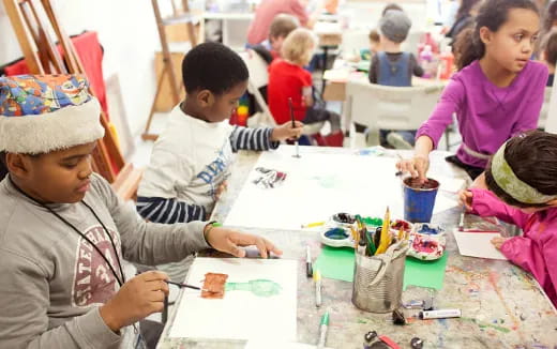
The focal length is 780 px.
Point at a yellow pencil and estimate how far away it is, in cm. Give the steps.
Location: (385, 233)
Opposite edges: (381, 253), (388, 207)
Apparent span = sqrt((388 - 381)**2 + (253 - 207)**2) = 47 px
Real span ~ 9.5 cm
Depth = focal length * real span / apparent span = 780 * 9.5 / 47 = 157.7 cm
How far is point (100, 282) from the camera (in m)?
1.69
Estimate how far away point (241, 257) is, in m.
1.79
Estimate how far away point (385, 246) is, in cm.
159.0
